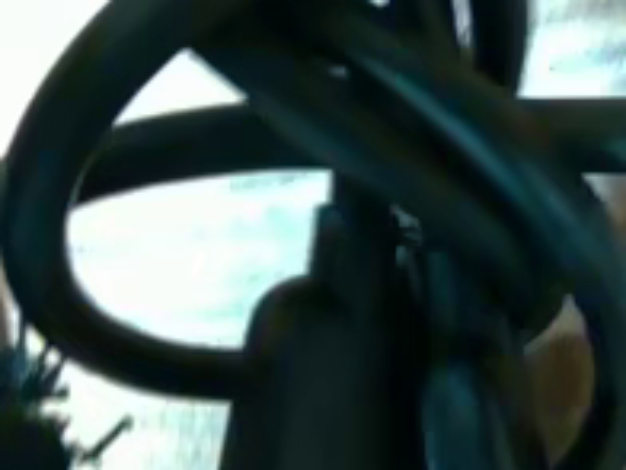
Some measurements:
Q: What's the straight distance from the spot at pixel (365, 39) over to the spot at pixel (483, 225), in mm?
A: 17 mm.
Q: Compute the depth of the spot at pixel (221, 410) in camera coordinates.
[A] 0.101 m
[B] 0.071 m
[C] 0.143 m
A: [C]
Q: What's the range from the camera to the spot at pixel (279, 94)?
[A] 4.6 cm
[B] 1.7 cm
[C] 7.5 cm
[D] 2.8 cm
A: [C]
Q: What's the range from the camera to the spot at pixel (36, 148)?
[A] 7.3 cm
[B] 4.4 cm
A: [A]
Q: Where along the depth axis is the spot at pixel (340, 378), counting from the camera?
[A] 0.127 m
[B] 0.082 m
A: [B]
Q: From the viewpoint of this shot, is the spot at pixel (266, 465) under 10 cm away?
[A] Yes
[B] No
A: [A]
